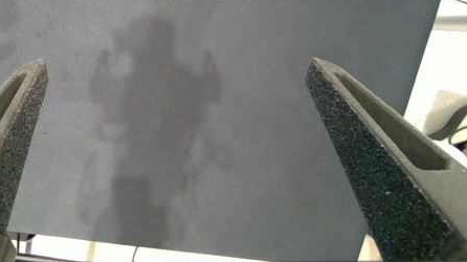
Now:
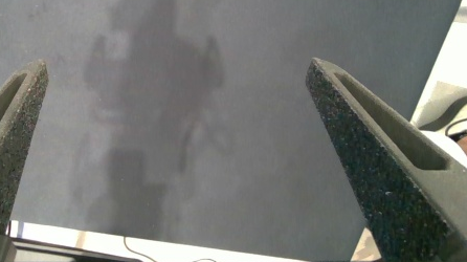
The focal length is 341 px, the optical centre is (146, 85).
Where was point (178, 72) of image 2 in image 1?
[177, 83]
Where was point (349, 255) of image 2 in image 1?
[352, 258]
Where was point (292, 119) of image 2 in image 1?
[288, 124]
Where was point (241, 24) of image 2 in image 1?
[234, 35]
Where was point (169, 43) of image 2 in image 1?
[167, 55]
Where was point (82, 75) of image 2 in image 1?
[87, 89]
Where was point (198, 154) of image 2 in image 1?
[200, 161]
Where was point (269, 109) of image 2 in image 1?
[265, 115]
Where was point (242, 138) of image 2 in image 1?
[241, 144]
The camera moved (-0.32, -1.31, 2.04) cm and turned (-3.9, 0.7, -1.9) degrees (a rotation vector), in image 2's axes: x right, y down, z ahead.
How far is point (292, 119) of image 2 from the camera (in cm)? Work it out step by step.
Match in image 1: (288, 124)
Lens distortion: small
Without the rotation = (288, 124) rotated by (3.9, -0.7, 1.9) degrees = (281, 105)
Parallax in y = 105 − 119 = -14 px
Pixels from centre = 105 − 85 = 20 px
Depth = (focal length × move down − pixels from centre × move ahead) ÷ parallax = (341 × (-1.31) − 20 × 2.04) ÷ (-14) = (-446.71 − 40.8) ÷ (-14) = -487.51 ÷ (-14) = 34.8 cm
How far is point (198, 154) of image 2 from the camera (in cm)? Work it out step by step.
Match in image 1: (200, 161)
Lens distortion: small
Without the rotation = (200, 161) rotated by (3.9, -0.7, 1.9) degrees = (193, 138)
Parallax in y = 138 − 154 = -16 px
Pixels from centre = 138 − 85 = 53 px
Depth = (focal length × move down − pixels from centre × move ahead) ÷ parallax = (341 × (-1.31) − 53 × 2.04) ÷ (-16) = (-446.71 − 108.12) ÷ (-16) = -554.83 ÷ (-16) = 34.7 cm
